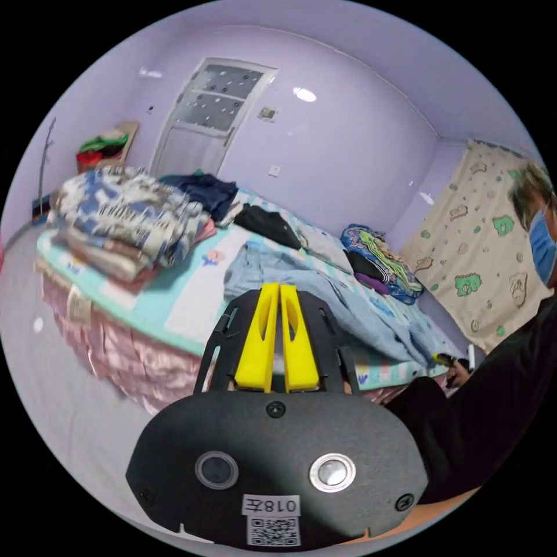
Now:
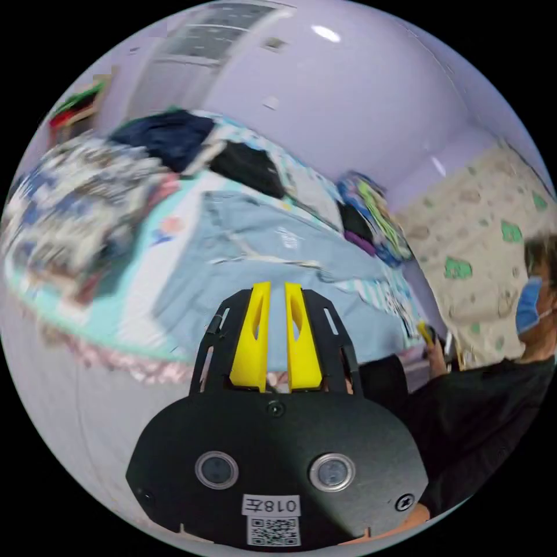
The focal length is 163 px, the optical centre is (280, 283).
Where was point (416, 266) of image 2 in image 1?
[430, 297]
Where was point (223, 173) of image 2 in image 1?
[247, 228]
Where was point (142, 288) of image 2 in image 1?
[191, 292]
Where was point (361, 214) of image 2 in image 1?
[367, 259]
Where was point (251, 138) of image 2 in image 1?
[262, 204]
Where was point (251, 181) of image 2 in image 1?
[271, 235]
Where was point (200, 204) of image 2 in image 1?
[235, 246]
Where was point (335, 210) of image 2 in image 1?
[343, 256]
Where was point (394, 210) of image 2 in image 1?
[397, 251]
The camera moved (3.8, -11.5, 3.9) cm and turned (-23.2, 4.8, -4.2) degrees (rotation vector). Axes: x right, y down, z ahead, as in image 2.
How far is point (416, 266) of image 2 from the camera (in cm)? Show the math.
In image 1: (430, 297)
Lens distortion: too large to triangulate
Estimated depth: about 118.0 cm
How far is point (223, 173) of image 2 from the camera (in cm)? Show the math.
In image 1: (247, 228)
Lens distortion: too large to triangulate
Estimated depth: about 48.3 cm
